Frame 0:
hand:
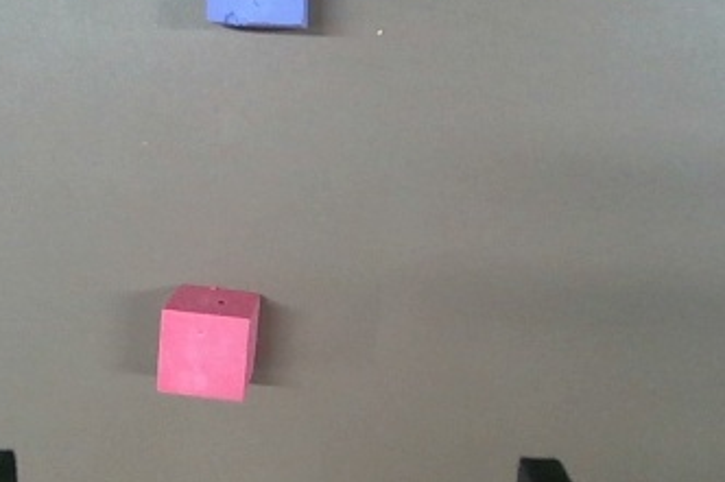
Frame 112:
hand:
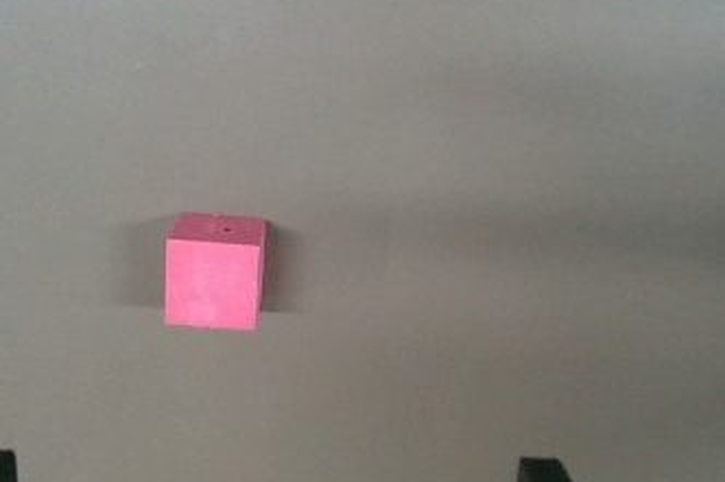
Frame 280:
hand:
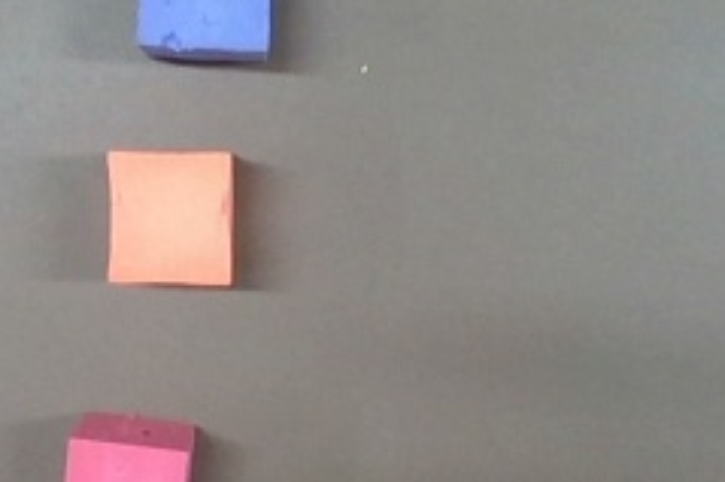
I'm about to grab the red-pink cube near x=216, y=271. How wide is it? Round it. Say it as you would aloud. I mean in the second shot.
six centimetres

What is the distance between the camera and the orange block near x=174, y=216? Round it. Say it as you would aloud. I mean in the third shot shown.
fifty-six centimetres

